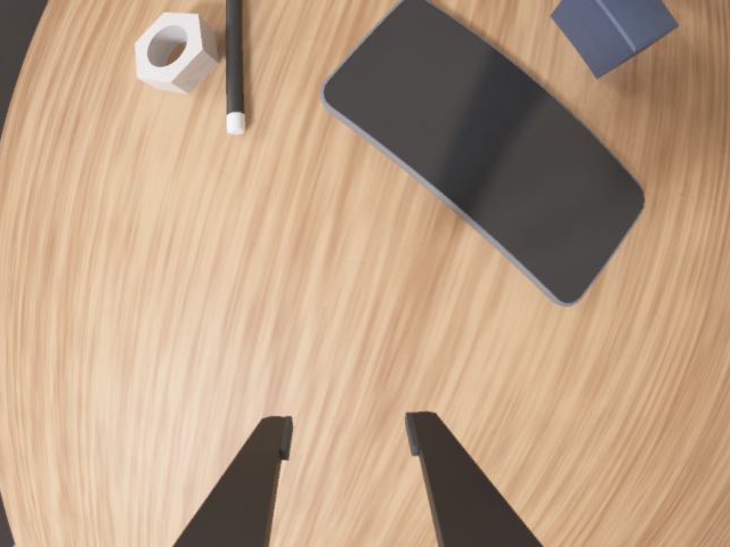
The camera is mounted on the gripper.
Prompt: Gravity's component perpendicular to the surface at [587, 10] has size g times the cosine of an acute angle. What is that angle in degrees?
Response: about 90°

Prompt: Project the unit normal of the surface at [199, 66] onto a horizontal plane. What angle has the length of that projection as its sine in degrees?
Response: about 90°

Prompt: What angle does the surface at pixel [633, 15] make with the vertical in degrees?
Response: about 90°

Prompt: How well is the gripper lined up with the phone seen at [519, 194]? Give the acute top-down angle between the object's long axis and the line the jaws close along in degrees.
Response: about 41°

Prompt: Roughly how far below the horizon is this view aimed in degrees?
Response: about 83°

